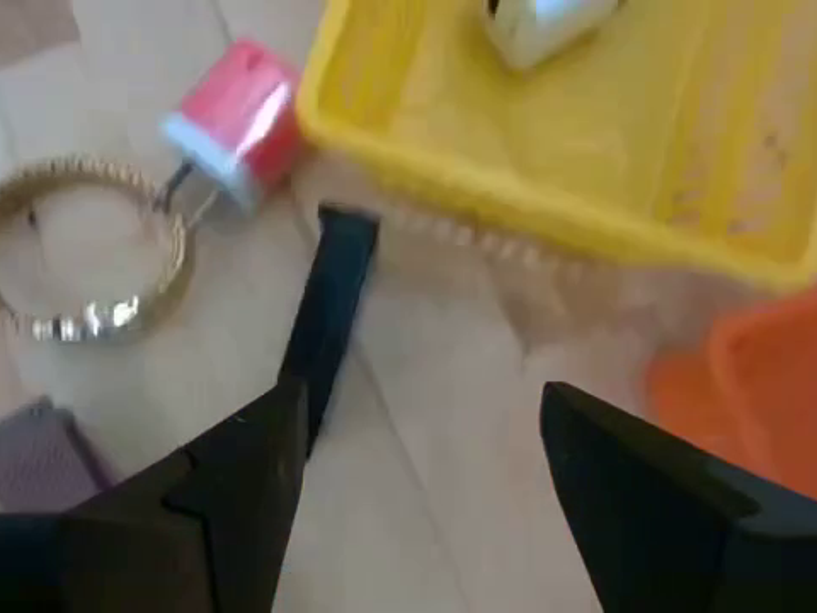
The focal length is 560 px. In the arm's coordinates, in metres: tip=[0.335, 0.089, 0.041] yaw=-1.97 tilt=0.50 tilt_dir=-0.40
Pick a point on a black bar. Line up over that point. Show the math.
Black bar: pixel (332, 305)
Where the gripper would land: (409, 400)
Gap right in the image ≈ -0.020 m
Gap up in the image ≈ 0.023 m
Image right, in the arm's axes = (cos(yaw), sin(yaw)) = (cos(-1.97), sin(-1.97)) = (-0.389, -0.921)
Image up, in the arm's axes = (-sin(yaw), cos(yaw)) = (0.921, -0.389)
Move = gap right × image right + gap up × image up = -0.020 × (-0.389, -0.921) + 0.023 × (0.921, -0.389) = (0.029, 0.009) m
New position = tip + move = (0.335, 0.089) + (0.029, 0.009) = (0.364, 0.098) m
Distance to move = √(0.029² + 0.009²) = 0.030 m
Lined up to begin with (within 0.02 m)? 0.030 ≥ 0.02, so no
